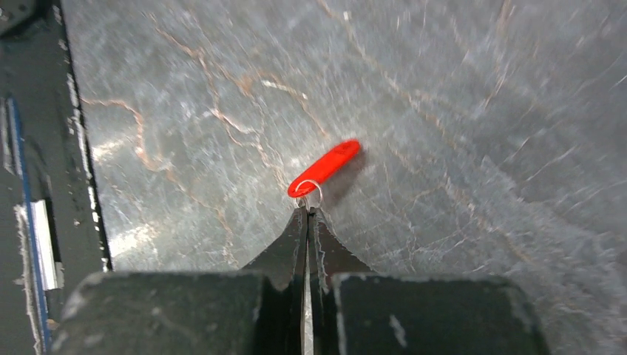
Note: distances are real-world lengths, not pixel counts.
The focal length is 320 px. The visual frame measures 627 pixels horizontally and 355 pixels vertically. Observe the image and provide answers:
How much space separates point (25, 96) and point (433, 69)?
0.321 m

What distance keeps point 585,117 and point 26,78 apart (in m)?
0.396

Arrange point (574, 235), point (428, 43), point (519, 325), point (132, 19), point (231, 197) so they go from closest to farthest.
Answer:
point (519, 325) → point (574, 235) → point (428, 43) → point (231, 197) → point (132, 19)

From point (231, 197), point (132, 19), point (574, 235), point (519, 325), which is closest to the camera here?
point (519, 325)

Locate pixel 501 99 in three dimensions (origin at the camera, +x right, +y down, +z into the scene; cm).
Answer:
(9.9, -4.1, 16.6)

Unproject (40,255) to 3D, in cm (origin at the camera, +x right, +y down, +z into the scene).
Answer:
(-20.5, 5.8, 23.9)

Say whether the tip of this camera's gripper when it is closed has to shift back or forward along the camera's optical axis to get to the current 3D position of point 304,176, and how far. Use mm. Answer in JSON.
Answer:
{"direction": "forward", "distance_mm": 21}

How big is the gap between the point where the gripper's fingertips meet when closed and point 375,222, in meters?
0.046

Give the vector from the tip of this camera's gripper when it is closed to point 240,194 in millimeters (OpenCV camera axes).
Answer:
(-43, -7, 51)

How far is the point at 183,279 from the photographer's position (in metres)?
0.033

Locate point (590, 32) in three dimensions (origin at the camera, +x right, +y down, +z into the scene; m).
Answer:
(0.139, -0.073, 0.159)

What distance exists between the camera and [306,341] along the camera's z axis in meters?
0.070

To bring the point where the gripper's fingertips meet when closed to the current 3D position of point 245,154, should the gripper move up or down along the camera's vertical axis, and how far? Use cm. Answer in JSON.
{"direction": "up", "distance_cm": 3.2}

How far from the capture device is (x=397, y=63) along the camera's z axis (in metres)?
0.184

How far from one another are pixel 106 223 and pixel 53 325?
0.264 ft

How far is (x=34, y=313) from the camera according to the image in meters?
0.232

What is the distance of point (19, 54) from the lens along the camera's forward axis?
0.899ft

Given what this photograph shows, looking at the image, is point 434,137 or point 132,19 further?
point 132,19

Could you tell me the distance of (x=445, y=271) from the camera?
0.163 meters

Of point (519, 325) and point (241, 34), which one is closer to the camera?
point (519, 325)

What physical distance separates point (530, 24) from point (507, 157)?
0.238 feet

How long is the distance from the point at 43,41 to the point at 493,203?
36.3cm

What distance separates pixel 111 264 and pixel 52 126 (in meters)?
0.127

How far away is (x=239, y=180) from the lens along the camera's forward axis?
7.98 inches

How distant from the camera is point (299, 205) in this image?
0.187 m

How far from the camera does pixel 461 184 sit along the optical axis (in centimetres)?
16.6

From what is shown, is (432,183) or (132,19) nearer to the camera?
(432,183)
